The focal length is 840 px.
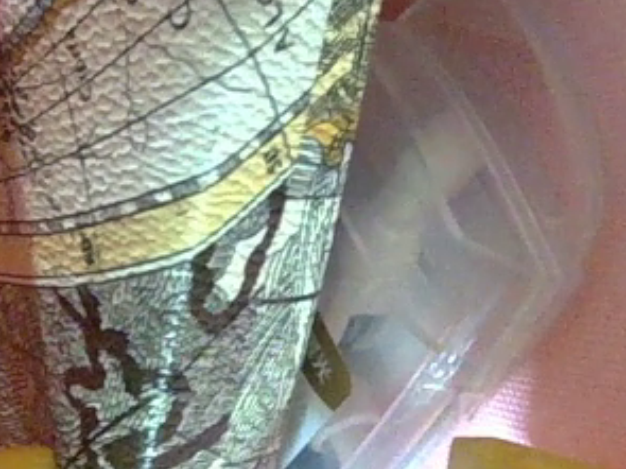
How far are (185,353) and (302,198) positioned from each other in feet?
0.064

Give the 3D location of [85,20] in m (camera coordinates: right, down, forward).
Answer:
(-0.022, -0.021, 0.079)

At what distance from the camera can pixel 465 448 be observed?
9.0cm

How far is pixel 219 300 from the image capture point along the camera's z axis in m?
0.084

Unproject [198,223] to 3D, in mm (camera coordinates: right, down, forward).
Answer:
(-11, -1, 81)

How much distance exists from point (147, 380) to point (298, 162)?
0.088 feet

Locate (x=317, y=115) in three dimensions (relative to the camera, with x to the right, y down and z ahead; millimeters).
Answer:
(0, -12, 81)

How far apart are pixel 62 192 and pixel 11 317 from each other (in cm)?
1.6

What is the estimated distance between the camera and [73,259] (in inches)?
3.29

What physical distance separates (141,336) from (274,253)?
16 mm

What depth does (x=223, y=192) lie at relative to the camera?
80mm

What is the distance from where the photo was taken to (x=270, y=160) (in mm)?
81

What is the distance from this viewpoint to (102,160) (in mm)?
81

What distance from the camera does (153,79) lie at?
0.079 meters

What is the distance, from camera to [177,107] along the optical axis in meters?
0.079

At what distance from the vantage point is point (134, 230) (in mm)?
81
